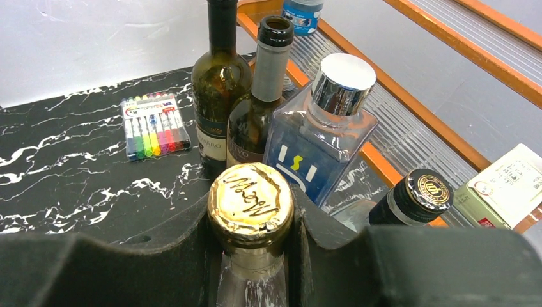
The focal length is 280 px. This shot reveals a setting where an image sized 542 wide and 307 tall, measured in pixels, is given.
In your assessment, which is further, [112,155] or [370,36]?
[370,36]

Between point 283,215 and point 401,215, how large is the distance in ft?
0.340

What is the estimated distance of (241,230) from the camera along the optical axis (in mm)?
92

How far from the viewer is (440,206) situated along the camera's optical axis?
0.151 metres

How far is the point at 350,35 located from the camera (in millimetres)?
639

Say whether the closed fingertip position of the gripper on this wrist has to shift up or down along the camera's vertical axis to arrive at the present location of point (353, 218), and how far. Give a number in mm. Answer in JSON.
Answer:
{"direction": "down", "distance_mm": 31}

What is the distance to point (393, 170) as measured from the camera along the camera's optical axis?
314mm

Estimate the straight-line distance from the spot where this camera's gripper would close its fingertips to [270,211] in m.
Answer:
0.054

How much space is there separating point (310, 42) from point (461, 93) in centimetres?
28.1

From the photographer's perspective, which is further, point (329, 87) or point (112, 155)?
point (112, 155)

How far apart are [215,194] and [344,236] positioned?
0.157ft

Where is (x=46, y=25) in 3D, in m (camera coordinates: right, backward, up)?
(-0.374, -0.456, 0.218)

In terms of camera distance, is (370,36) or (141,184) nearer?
(141,184)

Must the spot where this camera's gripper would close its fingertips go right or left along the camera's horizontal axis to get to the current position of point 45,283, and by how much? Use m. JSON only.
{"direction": "left", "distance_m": 0.018}

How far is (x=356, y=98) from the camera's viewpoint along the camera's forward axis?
15.5 cm

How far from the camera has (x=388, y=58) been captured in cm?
58.0

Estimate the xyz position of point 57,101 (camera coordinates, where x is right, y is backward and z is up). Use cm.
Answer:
(-39.5, -50.5, 10.1)

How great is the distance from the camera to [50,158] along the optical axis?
438 mm

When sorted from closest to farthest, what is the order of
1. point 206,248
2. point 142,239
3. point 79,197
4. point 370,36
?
point 142,239
point 206,248
point 79,197
point 370,36

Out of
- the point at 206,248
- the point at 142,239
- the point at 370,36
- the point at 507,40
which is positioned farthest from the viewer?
the point at 370,36

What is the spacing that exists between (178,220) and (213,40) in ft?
0.763

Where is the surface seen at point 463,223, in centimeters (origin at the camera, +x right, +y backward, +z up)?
(20.4, -29.1, -7.1)

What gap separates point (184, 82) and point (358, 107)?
1.620 feet

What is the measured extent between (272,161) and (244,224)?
0.399 ft

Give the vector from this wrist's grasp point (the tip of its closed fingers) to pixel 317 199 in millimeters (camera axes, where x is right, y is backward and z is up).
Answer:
(43, -58, -15)

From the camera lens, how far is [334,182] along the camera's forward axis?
189 mm

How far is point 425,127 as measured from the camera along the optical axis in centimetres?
37.3
